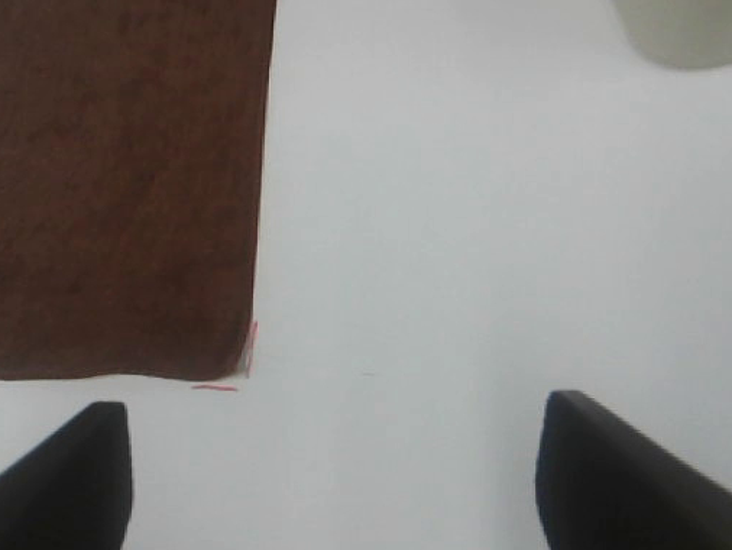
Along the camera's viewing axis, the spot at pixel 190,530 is 332 millimetres out.
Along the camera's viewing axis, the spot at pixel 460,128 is 382 millimetres out.
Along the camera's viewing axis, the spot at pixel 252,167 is 391 millimetres out.
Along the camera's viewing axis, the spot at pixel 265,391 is 348 millimetres out.
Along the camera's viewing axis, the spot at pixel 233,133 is 401 millimetres out.
